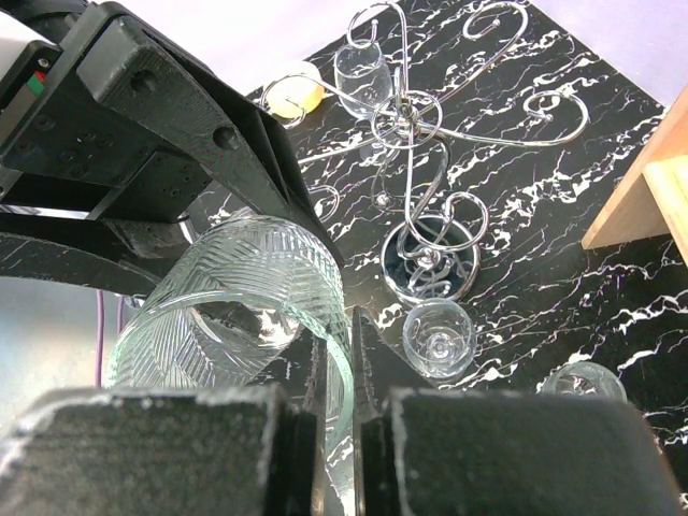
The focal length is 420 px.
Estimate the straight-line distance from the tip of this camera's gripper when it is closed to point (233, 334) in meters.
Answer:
0.048

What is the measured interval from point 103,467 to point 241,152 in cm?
13.2

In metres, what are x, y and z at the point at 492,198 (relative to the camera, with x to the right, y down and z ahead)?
(0.222, -0.099, 0.644)

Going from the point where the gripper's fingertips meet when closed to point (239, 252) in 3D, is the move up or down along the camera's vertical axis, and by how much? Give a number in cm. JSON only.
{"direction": "up", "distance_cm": 2.3}

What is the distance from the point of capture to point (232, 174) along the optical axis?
6.01 inches

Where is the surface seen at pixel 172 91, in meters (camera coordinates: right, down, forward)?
(-0.052, -0.050, 0.123)

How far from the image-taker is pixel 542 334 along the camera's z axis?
1.835ft

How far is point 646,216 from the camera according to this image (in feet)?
1.654

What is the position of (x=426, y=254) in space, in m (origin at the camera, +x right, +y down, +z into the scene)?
(0.115, -0.012, 0.621)

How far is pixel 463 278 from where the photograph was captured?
23.60 inches

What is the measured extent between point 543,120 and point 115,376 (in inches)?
28.43

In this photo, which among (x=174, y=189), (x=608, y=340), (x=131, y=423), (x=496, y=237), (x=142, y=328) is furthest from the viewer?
(x=496, y=237)

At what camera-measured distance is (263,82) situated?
0.841 meters

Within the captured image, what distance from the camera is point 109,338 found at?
70.6 centimetres

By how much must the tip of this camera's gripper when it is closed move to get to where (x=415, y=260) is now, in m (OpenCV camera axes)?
(0.101, -0.022, 0.476)

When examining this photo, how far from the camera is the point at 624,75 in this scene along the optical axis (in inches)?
26.25

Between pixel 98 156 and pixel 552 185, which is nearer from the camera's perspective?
pixel 98 156

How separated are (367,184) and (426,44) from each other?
310 mm

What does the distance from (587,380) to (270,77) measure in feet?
2.332

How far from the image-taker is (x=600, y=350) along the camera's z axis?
537 millimetres

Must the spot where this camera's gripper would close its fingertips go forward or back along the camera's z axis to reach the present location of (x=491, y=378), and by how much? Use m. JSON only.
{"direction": "forward", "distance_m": 0.405}

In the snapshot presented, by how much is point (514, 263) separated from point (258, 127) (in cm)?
51.4

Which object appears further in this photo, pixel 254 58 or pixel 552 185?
pixel 254 58

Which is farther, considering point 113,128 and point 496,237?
point 496,237

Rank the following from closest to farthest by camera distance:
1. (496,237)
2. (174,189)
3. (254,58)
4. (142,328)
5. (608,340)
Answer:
(142,328) < (174,189) < (608,340) < (496,237) < (254,58)

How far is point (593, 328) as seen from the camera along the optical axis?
54.8 centimetres

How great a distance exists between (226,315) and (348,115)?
0.666 metres
